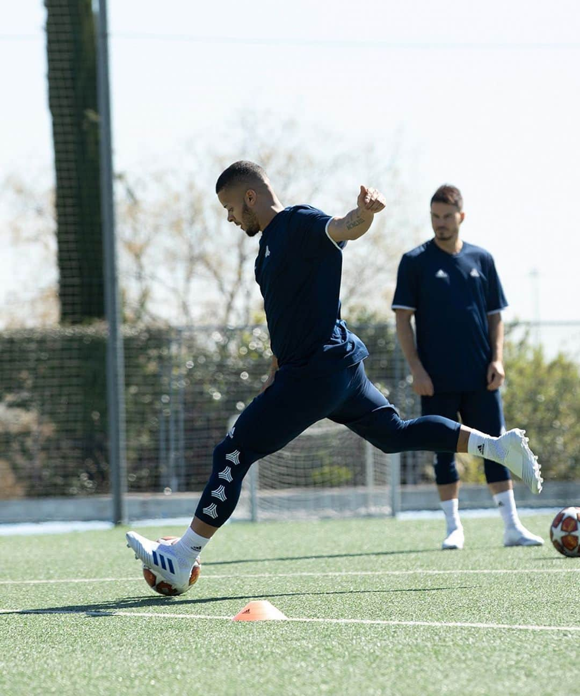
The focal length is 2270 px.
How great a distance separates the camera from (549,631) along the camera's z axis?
7.09 meters

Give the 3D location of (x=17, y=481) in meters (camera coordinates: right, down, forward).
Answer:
(-3.17, 1.56, 26.37)

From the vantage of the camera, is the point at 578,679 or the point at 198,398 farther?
the point at 198,398

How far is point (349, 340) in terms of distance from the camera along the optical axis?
9.82 m

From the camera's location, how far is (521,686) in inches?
219

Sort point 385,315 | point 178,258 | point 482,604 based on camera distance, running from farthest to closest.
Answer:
point 178,258 > point 385,315 > point 482,604

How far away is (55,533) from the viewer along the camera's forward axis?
21234mm

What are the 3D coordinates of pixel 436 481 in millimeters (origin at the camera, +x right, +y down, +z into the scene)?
(943, 860, 14547)

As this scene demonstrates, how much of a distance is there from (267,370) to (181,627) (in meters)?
18.0

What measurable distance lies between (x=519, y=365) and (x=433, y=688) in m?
21.4

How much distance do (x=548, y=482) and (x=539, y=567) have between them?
14818 millimetres

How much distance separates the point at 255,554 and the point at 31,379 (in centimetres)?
1288

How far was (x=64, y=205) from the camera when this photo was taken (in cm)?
3100

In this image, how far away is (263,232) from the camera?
9.80 metres

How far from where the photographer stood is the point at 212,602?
364 inches

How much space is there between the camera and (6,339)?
2677 centimetres

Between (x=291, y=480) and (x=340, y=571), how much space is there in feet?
39.7

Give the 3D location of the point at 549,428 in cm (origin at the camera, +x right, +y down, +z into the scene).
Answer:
(303, 94, 2645)

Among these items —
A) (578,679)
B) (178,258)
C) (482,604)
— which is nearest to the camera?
(578,679)

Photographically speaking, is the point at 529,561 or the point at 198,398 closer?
the point at 529,561

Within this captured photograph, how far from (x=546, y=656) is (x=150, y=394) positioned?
20.0 m

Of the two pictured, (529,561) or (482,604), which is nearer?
(482,604)

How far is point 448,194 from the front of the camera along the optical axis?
13836 millimetres
